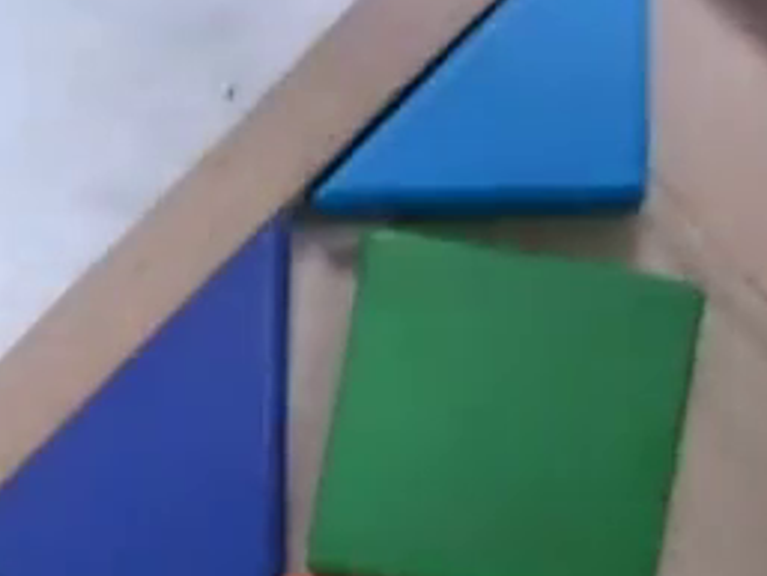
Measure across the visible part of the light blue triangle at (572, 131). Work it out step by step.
True size ≈ 2.6 cm
Endpoints: (472, 30), (640, 199)
Size in pixels = sqrt((640 - 472)^2 + (199 - 30)^2) = 238 px
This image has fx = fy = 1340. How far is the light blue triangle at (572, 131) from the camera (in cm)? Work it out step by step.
Depth = focal length * true size / size in pixels = 1340 * 2.6 / 238 = 14.6 cm
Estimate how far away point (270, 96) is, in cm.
14.9
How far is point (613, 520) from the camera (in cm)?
14.3
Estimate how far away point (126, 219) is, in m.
0.155
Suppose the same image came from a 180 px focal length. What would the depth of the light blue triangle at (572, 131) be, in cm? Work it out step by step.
Depth = focal length * true size / size in pixels = 180 * 2.6 / 238 = 2.0 cm
